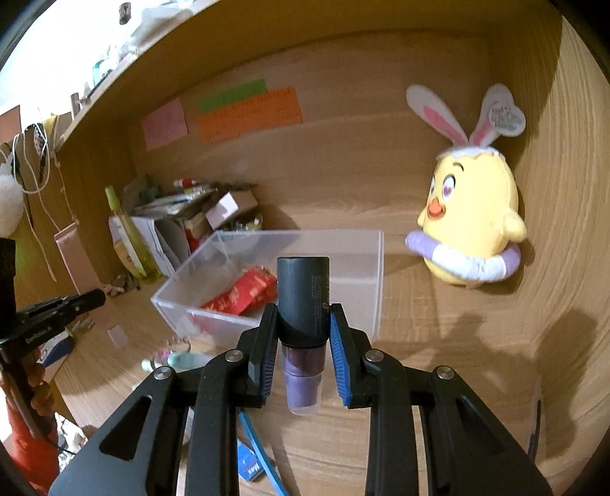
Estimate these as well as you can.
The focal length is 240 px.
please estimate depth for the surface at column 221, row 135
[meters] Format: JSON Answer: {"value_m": 0.387}
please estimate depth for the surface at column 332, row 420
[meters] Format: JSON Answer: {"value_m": 0.174}
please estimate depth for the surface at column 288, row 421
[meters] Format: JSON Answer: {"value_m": 0.180}
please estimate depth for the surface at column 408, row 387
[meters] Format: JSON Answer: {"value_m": 0.064}
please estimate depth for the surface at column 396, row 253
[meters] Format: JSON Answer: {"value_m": 0.358}
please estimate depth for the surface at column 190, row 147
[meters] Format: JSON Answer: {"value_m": 0.418}
